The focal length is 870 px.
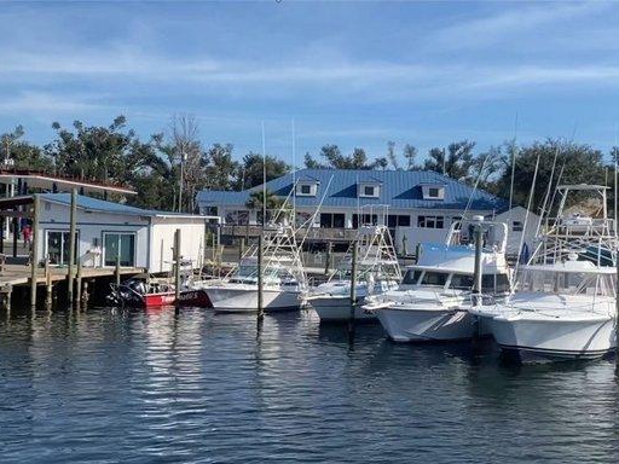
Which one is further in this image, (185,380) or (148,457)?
(185,380)

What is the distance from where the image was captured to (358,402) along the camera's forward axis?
895 inches

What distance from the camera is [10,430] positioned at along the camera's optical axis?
19.1 m

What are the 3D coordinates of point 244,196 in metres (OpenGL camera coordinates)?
(-5.44, 3.00, -73.31)

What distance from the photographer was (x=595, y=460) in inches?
723

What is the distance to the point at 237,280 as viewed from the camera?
41773mm

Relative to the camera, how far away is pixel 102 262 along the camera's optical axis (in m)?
46.2

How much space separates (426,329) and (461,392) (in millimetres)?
7252

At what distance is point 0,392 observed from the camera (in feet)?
74.1

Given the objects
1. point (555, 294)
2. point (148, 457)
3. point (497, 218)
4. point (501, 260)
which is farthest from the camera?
point (497, 218)

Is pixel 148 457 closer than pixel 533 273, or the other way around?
pixel 148 457

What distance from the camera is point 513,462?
18007mm

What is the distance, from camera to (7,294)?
3765 cm

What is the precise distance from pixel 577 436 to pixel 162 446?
942 cm

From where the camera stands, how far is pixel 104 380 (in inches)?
964

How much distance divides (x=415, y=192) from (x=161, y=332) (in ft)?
135

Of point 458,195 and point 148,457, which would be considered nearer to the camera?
point 148,457

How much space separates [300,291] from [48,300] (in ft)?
37.9

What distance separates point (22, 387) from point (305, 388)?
7.63 m

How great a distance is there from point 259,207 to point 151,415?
47964 mm

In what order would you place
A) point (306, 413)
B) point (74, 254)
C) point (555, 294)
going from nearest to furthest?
point (306, 413) → point (555, 294) → point (74, 254)

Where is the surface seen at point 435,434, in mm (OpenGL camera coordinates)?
(2872, -4605, -19881)

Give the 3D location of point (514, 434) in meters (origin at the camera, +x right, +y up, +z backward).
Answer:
(4.72, -4.66, -20.15)
